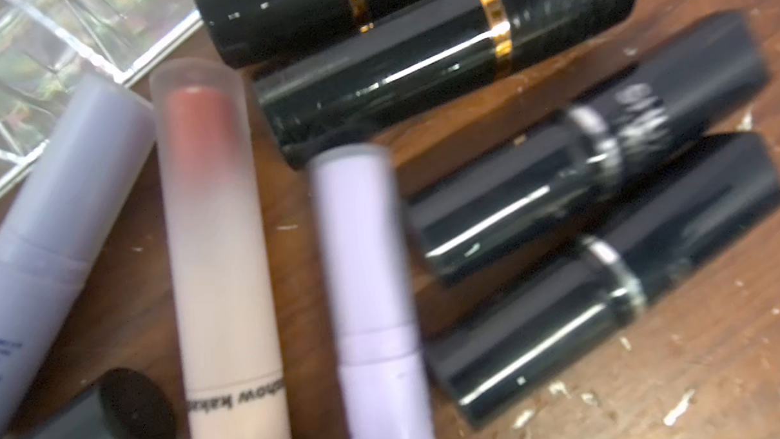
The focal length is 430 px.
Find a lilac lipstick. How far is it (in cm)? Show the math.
Location: (374, 287)
Endpoints: (339, 377), (423, 364)
Apparent size = √((423 − 339)² + (377 − 364)²) = 85 px
Physical size ≈ 1.7 cm
Depth = focal length × physical size ÷ apparent size = 430 × 1.7 ÷ 85 = 8.6 cm
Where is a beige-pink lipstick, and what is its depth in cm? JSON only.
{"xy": [224, 300], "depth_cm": 8.7}
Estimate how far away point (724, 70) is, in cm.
8.6
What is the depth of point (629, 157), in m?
0.086
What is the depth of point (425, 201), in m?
0.087
